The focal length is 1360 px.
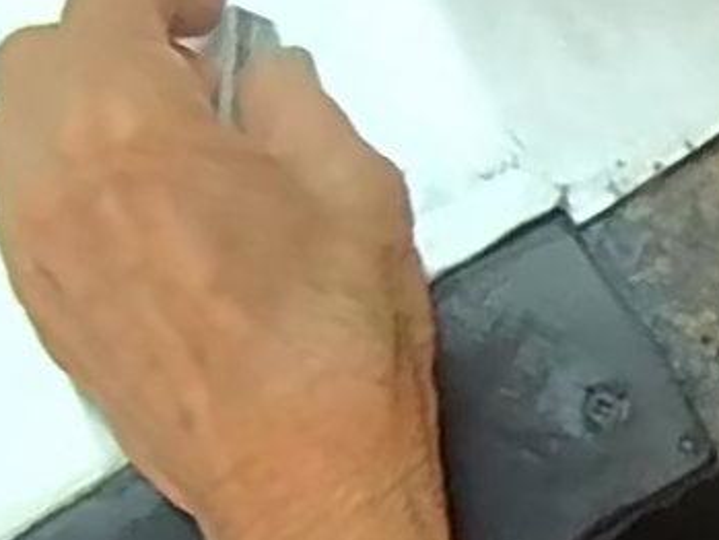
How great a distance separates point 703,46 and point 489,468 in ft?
0.333

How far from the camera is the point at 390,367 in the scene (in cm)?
22.1

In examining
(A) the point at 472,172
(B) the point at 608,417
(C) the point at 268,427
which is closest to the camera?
(C) the point at 268,427

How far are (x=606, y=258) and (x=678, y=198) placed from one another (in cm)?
2.0

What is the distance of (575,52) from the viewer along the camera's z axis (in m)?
0.289

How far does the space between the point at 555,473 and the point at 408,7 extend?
10.7cm

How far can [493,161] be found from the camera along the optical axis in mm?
286

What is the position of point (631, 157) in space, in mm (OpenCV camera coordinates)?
(57, -23, 281)

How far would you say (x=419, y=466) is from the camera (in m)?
0.221

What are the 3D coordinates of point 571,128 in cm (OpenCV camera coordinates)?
(4.5, -3.0, 28.5)

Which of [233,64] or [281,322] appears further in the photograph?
[233,64]

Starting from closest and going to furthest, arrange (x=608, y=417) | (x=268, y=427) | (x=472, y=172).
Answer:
(x=268, y=427)
(x=608, y=417)
(x=472, y=172)

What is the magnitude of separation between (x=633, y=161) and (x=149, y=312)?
11.2 centimetres

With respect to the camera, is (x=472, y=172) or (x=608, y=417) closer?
(x=608, y=417)

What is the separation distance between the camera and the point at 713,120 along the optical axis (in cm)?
28.1

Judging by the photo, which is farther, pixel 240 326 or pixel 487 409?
pixel 487 409

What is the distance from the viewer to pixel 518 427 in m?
0.261

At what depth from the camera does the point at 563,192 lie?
0.922ft

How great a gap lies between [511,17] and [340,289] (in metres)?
0.097

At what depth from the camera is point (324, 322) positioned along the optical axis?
0.221 m

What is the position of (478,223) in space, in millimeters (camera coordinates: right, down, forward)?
(25, -10, 282)

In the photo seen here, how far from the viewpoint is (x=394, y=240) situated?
0.235 metres

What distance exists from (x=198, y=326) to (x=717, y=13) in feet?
0.450
